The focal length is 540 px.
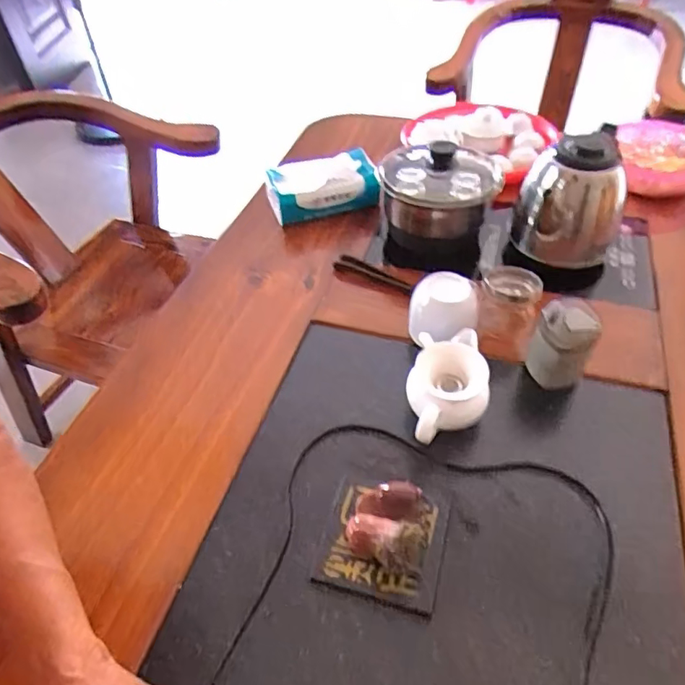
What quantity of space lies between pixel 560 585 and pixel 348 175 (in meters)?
0.594

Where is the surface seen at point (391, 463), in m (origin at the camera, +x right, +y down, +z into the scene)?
(0.049, 0.119, 0.527)

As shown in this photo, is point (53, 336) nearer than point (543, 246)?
No

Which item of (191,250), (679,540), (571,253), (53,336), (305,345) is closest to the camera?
(679,540)

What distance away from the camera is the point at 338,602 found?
43.7cm

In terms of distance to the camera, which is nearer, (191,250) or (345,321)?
(345,321)

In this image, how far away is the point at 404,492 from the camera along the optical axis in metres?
0.473

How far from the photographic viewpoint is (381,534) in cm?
44.0

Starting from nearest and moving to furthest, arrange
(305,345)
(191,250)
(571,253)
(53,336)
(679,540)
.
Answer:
1. (679,540)
2. (305,345)
3. (571,253)
4. (53,336)
5. (191,250)

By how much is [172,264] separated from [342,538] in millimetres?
1031

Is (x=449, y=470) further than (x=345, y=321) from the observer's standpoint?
No

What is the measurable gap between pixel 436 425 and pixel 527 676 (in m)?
0.207

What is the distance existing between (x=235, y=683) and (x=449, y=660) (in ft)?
0.529

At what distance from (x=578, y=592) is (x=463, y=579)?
9.0cm

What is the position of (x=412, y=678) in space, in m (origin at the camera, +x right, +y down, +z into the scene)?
(0.052, 0.250, 0.400)

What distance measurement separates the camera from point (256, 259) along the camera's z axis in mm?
745

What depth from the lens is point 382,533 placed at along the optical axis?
0.441 metres

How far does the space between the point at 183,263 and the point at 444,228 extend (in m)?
0.790

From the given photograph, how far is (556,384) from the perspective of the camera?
1.858 ft

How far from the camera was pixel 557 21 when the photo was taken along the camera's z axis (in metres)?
1.563

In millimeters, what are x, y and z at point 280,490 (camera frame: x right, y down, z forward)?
(-59, 141, 512)

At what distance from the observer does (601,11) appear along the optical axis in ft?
4.800

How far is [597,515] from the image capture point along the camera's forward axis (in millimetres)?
473
